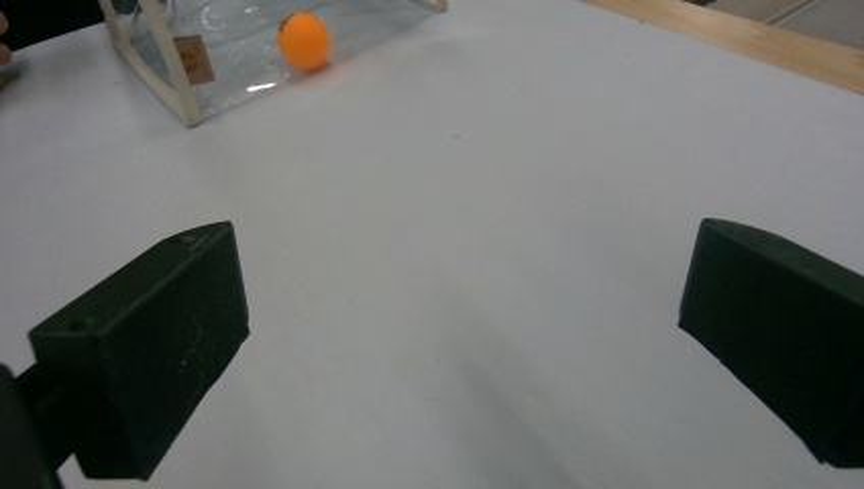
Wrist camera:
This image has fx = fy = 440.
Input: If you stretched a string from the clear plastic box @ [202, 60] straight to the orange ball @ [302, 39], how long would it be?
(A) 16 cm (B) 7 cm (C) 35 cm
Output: B
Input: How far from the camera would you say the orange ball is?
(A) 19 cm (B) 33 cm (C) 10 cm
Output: B
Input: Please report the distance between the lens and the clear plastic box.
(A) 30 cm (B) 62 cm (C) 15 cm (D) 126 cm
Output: A
